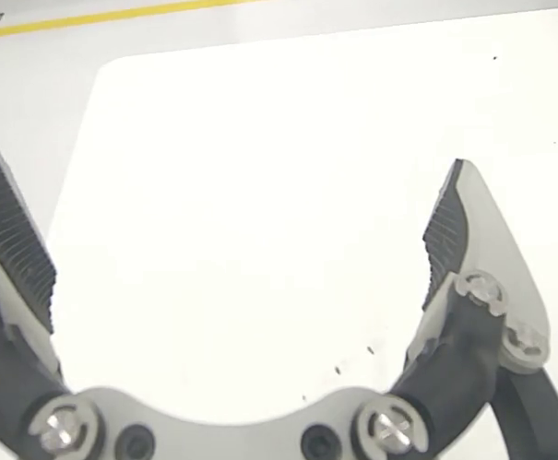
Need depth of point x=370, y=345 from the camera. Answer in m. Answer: 0.284 metres
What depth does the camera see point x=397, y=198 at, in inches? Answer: 13.4 inches
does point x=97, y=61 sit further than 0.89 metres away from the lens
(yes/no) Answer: yes
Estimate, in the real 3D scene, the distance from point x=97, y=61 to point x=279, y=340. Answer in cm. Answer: 179.2 centimetres
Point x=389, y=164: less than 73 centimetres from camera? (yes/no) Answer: yes
